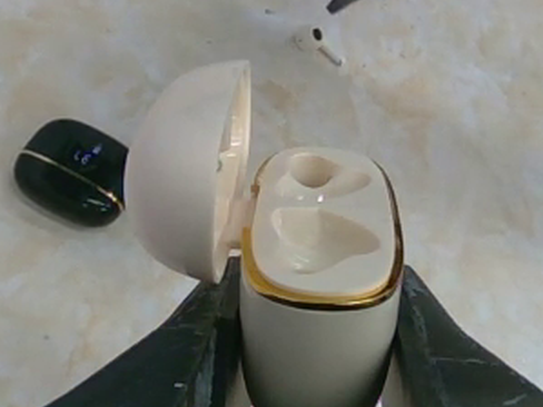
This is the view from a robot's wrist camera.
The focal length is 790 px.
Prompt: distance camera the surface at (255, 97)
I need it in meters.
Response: 0.428

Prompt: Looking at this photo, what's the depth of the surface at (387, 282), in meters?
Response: 0.104

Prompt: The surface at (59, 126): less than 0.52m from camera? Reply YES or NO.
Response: YES

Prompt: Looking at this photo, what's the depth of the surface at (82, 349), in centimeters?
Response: 34.7

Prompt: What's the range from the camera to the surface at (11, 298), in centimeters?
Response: 35.0

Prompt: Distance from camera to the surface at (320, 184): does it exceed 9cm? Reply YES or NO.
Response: YES

